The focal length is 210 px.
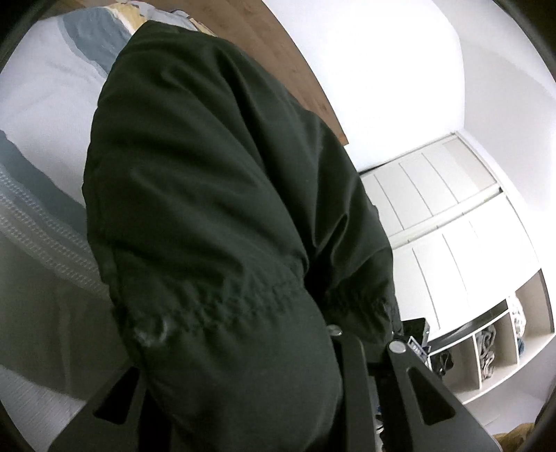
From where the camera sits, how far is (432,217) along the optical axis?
1.381 metres

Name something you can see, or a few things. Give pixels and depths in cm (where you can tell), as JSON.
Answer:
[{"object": "wooden headboard", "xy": [278, 45]}, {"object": "large dark green garment", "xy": [215, 194], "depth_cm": 8.6}]

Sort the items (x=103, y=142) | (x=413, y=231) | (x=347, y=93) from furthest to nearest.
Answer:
1. (x=413, y=231)
2. (x=347, y=93)
3. (x=103, y=142)

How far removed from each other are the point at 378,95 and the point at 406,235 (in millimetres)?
1115

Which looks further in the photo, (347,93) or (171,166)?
(347,93)

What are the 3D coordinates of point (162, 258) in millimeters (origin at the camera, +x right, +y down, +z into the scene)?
(-42, 9, 71)

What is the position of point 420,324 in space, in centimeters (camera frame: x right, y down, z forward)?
(24.3, 15.0, 27.1)

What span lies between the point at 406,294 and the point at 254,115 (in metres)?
1.603

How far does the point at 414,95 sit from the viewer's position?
1176 millimetres

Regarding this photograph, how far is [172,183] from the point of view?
0.252ft

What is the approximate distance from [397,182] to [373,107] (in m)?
0.727

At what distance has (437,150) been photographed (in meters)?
1.531

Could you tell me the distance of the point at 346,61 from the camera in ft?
3.233

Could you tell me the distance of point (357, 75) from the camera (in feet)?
3.537

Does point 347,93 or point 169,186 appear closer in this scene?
point 169,186

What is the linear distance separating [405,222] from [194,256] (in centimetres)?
181.0

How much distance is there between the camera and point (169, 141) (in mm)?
78

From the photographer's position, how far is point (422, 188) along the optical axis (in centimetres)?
151.3
